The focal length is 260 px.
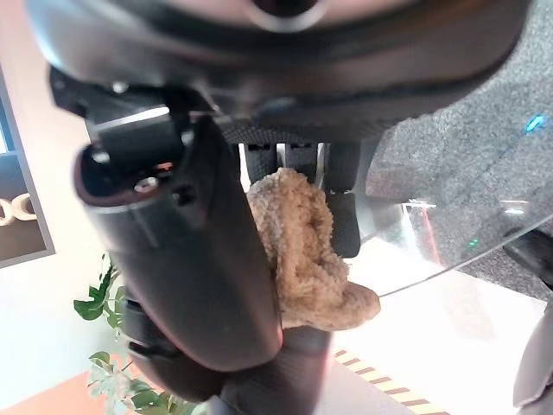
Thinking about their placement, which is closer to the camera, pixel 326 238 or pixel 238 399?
pixel 326 238

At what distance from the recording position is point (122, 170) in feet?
0.200

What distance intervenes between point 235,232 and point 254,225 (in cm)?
1.0

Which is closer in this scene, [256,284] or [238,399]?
[256,284]

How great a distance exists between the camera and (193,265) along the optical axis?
0.216 feet

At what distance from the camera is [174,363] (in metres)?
0.143

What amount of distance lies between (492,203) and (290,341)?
58.0 cm

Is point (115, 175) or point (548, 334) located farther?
point (548, 334)

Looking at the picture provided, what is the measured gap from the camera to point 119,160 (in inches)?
2.37

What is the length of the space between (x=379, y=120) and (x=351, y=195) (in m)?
0.067

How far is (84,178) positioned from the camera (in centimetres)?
5.8

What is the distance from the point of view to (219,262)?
69mm

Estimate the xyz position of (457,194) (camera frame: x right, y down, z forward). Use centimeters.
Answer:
(40.5, -4.8, 57.9)

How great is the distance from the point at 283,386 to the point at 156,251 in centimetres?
14.5

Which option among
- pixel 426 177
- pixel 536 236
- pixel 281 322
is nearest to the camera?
pixel 281 322

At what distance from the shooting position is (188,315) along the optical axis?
0.074m

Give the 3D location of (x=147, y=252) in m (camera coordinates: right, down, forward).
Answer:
(-0.030, 0.009, 0.061)

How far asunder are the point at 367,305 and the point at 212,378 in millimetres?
117

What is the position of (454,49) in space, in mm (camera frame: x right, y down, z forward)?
(32, -30, 46)

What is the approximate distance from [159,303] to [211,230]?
0.027m

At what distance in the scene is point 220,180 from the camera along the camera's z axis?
0.213ft

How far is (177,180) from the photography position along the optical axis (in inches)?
2.19

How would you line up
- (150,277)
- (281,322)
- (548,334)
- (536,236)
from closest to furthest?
1. (150,277)
2. (281,322)
3. (548,334)
4. (536,236)
